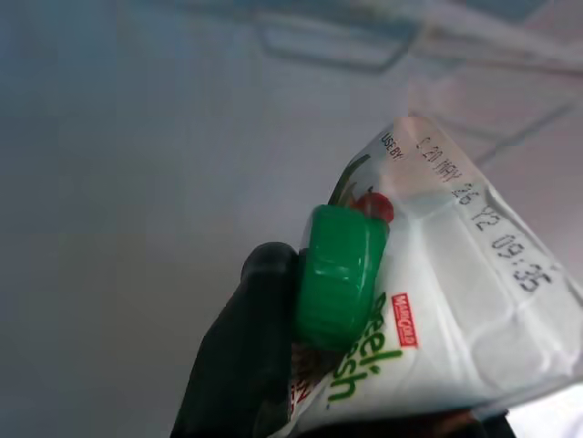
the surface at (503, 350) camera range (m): 0.067
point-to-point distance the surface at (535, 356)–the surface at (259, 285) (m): 0.051
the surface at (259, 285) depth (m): 0.069
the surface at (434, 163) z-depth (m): 0.078
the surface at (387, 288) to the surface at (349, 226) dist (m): 0.013
